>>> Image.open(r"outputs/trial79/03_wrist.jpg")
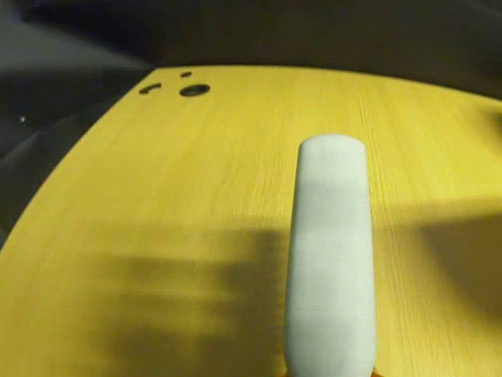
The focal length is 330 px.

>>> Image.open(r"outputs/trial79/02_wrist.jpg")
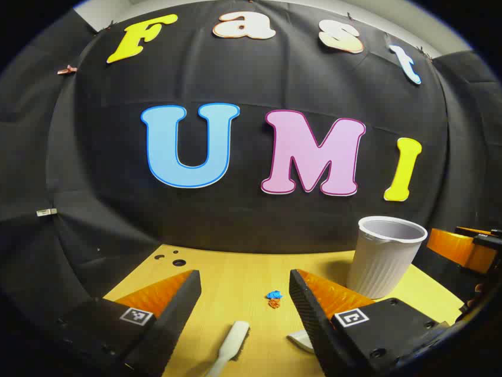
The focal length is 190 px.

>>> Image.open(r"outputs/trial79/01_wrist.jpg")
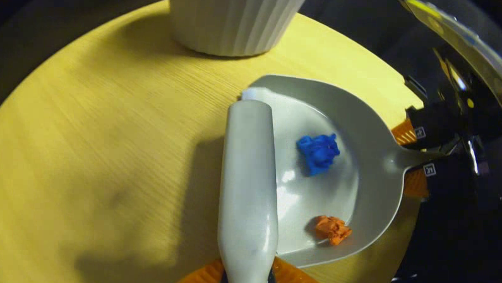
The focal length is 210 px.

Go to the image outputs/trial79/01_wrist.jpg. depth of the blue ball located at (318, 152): 17.5 cm
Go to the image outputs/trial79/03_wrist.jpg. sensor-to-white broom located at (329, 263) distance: 11.0 cm
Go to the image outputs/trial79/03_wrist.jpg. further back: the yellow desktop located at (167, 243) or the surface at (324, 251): The yellow desktop located at (167, 243)
